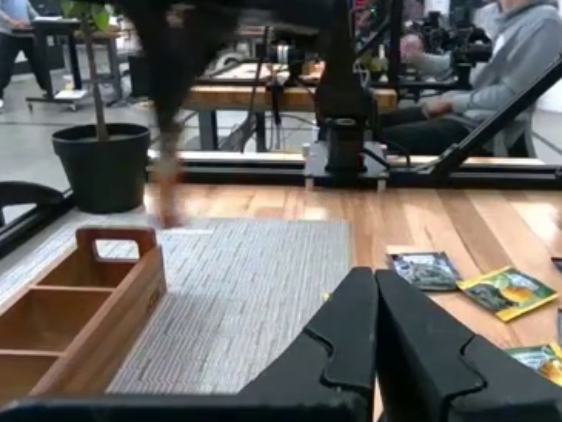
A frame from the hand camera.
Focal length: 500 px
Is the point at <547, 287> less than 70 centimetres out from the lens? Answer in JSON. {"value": true}
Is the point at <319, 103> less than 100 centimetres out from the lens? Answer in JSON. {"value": true}
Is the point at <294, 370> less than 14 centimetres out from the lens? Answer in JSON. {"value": true}
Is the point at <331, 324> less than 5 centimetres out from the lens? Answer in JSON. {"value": false}
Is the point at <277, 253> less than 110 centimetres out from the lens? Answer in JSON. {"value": true}
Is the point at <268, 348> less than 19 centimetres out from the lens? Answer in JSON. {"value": false}
